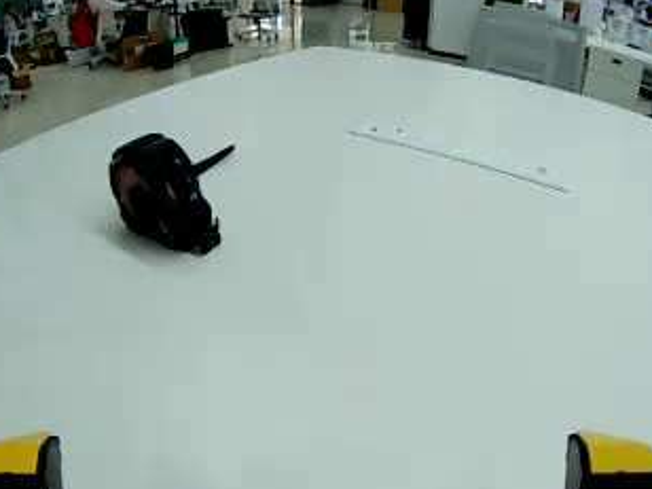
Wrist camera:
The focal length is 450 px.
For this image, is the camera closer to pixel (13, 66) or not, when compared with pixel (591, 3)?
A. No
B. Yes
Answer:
B
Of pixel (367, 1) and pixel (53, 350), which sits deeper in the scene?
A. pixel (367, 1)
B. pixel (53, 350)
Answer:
A
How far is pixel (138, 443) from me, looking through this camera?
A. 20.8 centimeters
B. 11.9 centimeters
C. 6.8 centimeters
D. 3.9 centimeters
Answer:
A
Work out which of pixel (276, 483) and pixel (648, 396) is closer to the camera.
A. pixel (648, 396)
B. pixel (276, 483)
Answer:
B
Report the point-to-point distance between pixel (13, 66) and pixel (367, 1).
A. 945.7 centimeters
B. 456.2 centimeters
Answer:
B
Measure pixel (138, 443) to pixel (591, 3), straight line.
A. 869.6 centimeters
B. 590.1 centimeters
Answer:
B
